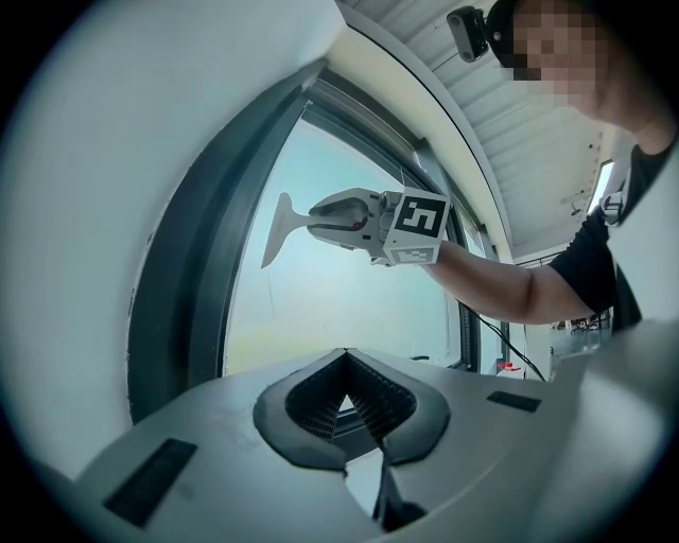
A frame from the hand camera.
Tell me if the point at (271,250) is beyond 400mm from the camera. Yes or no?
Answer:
no
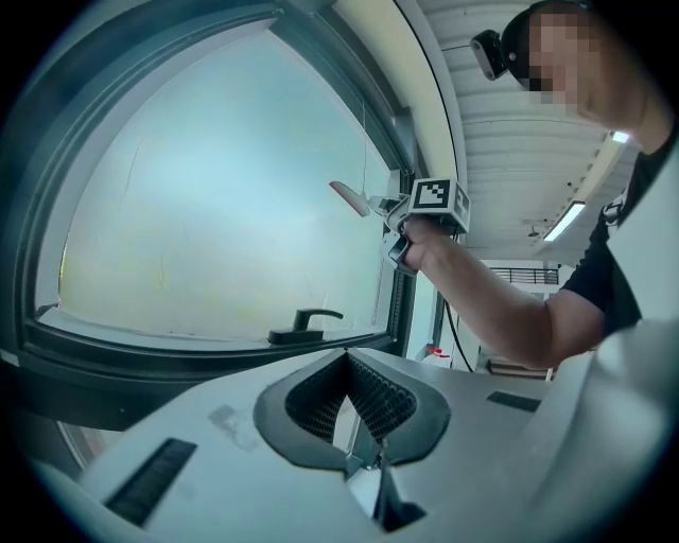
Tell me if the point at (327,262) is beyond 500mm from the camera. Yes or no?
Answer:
no
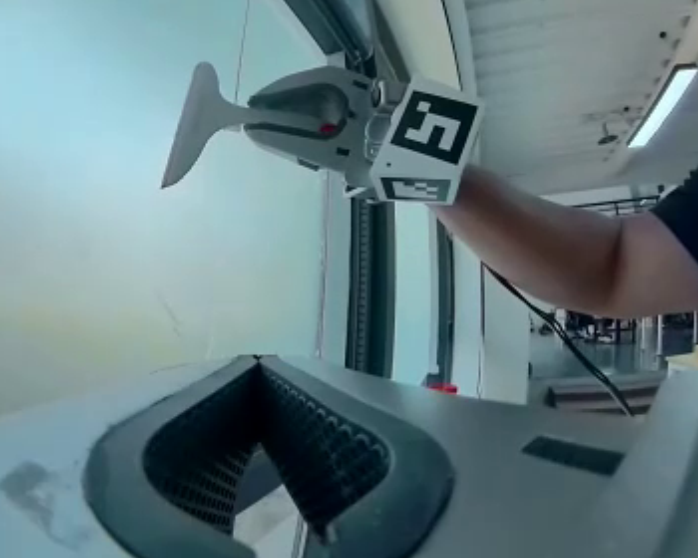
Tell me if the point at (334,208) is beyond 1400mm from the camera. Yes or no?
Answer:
no
